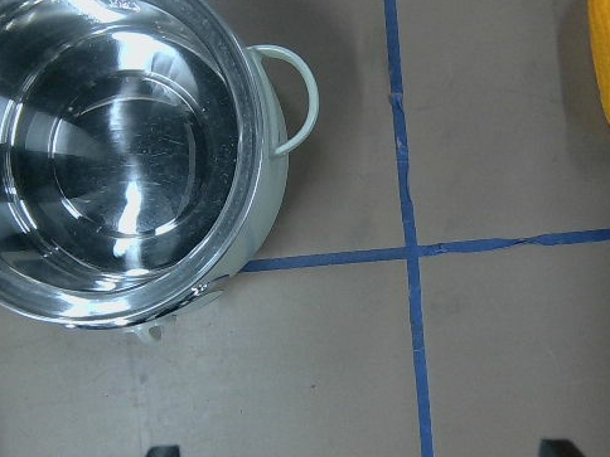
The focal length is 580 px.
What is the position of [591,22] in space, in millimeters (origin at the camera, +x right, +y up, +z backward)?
(227, 164, -460)

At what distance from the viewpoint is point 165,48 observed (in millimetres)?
448

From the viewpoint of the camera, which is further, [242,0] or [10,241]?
[242,0]

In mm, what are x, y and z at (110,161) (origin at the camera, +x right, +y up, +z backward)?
(-158, 54, -477)

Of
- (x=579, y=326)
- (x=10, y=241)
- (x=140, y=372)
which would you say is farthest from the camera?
(x=140, y=372)

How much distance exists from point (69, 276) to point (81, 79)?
0.158 meters

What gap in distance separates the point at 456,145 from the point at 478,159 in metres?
0.021

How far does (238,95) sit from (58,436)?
1.172ft

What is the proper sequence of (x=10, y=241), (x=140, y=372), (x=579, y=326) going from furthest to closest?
(x=140, y=372) → (x=579, y=326) → (x=10, y=241)

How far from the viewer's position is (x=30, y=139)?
1.501 ft

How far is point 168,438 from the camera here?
1.691 feet

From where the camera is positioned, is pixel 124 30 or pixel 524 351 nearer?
pixel 124 30

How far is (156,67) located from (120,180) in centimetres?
9.5

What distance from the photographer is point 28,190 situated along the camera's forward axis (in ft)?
1.482

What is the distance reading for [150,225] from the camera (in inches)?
18.70

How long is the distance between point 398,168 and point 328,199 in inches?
2.57

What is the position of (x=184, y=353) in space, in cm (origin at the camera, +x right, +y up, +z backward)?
(-10.6, -11.0, -51.2)

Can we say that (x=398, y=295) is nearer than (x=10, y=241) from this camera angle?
No

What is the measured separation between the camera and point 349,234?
0.498 m

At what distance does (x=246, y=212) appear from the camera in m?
0.375

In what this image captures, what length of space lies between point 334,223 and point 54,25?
25.9cm

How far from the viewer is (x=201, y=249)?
15.21 inches

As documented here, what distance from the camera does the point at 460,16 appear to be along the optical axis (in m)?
0.485
